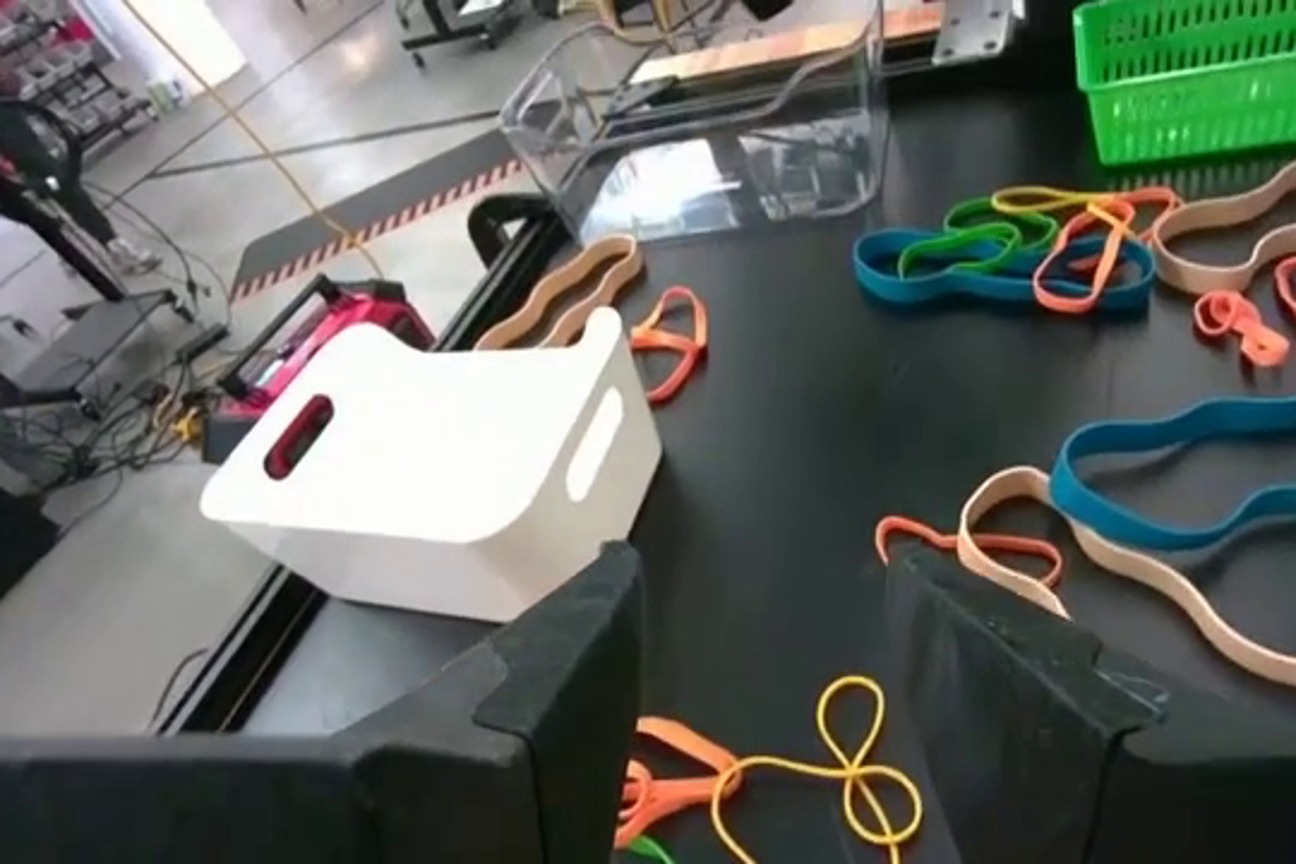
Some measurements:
With the white basket near column 469, row 478 as reference, answer right or left: where is the bright green basket near column 1210, row 75 in the image?
=> right
On the screen, to get to the bright green basket near column 1210, row 75, which vertical direction does the white basket near column 469, row 478 need to take?
=> up
